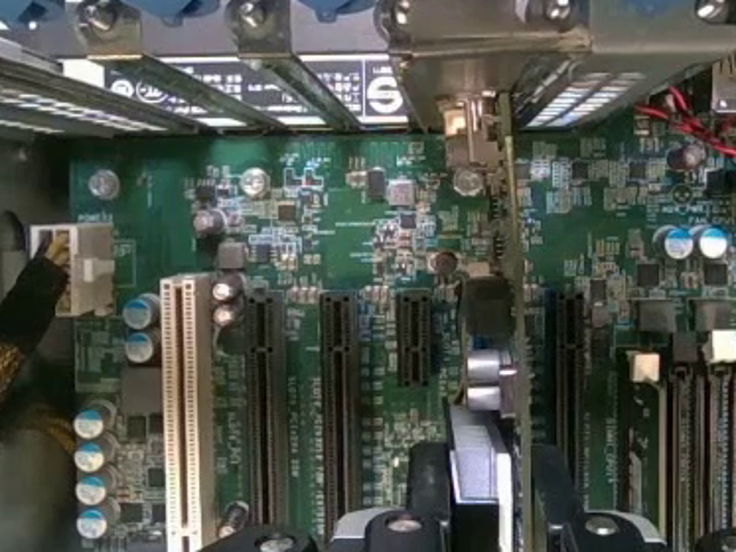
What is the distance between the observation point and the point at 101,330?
22.3cm

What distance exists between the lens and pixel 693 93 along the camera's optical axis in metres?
0.193

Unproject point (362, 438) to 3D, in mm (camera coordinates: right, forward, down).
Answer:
(-1, 219, 45)

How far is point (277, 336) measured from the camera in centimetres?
21.6

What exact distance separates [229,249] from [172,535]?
7.7 centimetres

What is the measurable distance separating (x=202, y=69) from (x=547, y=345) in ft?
0.420

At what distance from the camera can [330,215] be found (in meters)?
0.215

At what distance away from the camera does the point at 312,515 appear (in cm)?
22.1

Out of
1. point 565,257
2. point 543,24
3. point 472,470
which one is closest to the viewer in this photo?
point 543,24

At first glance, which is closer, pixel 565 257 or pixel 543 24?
pixel 543 24

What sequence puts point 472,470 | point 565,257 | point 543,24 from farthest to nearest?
point 565,257, point 472,470, point 543,24

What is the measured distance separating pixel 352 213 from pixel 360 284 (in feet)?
0.064

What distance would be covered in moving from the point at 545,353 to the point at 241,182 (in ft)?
0.314

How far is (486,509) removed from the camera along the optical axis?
12.4 cm

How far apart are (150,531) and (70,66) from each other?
0.146 m

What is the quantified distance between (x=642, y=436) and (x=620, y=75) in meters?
0.127

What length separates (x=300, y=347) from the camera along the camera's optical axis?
21.8 cm

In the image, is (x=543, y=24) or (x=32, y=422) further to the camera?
(x=32, y=422)

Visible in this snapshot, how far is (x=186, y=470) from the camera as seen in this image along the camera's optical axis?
21.4 cm

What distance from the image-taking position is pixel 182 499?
0.214m

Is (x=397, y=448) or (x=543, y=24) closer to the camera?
(x=543, y=24)

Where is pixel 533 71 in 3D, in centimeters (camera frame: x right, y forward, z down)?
(2.6, 12.0, -3.2)

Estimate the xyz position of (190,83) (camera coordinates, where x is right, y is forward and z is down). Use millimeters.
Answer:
(-30, 132, -33)
